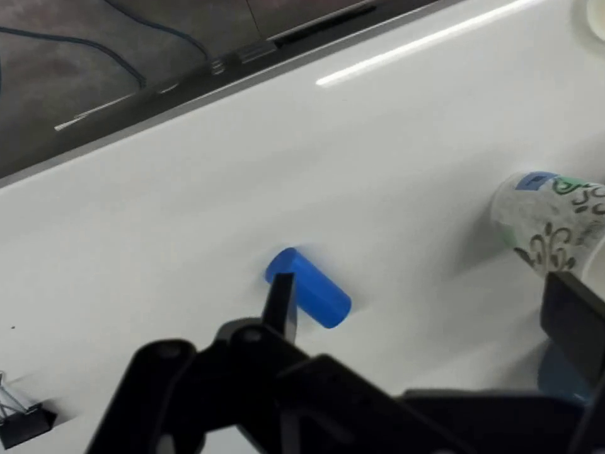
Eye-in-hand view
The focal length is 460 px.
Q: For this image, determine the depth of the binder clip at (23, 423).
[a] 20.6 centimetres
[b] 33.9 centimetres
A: b
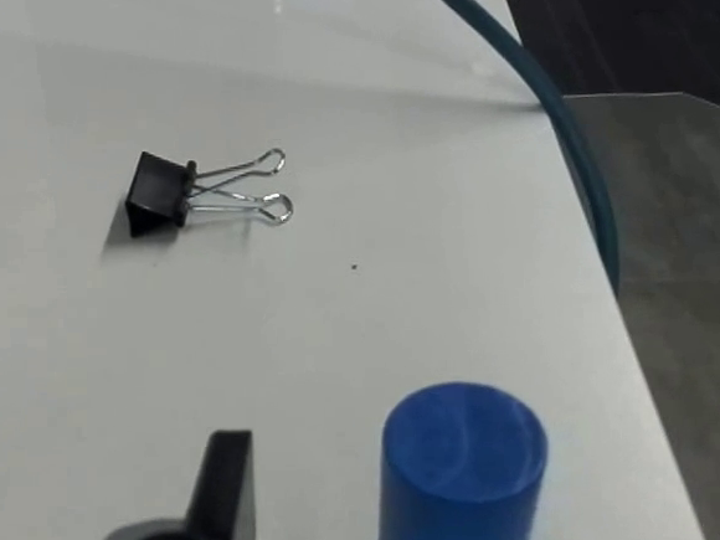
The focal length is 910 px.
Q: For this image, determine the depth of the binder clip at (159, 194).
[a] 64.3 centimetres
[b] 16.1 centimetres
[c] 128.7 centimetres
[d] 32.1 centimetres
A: d
